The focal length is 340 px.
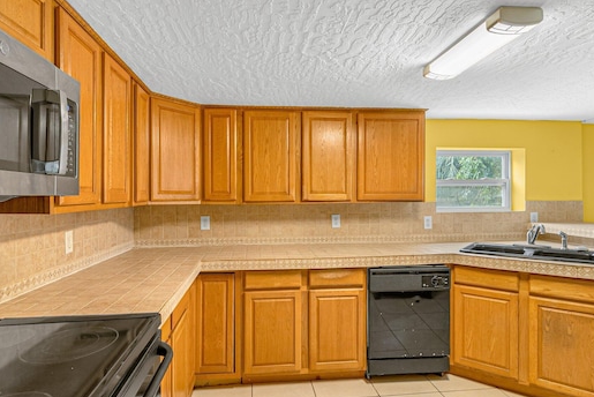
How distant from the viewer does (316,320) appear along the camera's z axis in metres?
2.42

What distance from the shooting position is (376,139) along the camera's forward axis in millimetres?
2859

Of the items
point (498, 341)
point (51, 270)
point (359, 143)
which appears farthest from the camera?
point (359, 143)

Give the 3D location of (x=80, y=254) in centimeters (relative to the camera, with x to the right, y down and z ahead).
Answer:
(-129, 33, 198)

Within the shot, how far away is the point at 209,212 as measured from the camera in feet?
9.73

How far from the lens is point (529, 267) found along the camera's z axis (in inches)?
87.9

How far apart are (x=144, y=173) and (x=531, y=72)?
2532 mm

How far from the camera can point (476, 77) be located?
7.08 ft

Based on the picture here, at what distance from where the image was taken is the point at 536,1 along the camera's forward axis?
134cm

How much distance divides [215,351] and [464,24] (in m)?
2.42

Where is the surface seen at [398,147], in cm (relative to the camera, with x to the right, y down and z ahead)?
(86, -43, 287)

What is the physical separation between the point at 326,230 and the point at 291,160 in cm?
74

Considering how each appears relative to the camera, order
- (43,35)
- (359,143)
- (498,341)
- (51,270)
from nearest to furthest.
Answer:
(43,35)
(51,270)
(498,341)
(359,143)

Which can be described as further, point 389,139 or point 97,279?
point 389,139

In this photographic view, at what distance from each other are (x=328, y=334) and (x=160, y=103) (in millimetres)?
2069

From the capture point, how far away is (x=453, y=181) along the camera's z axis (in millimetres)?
3272

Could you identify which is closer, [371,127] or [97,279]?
[97,279]

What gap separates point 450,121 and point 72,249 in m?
3.21

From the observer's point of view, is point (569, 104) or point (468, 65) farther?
point (569, 104)

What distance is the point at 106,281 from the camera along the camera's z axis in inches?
68.6

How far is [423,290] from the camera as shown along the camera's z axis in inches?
96.5

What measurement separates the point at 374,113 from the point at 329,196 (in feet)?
2.61

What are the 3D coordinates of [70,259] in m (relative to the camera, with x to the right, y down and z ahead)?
(-1.28, 0.34, 1.87)
